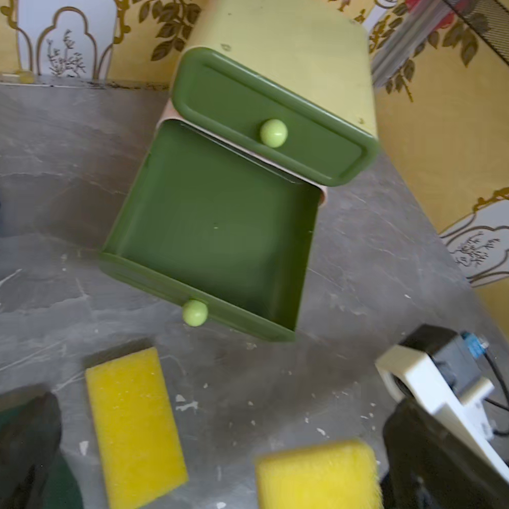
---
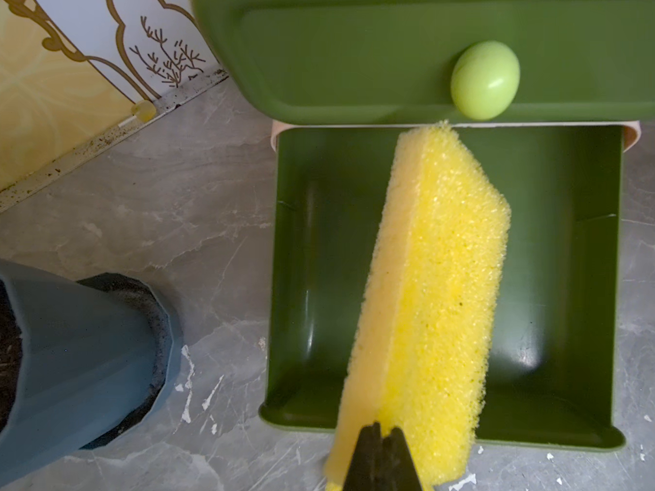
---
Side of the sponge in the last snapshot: right.
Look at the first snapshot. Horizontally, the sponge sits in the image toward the left.
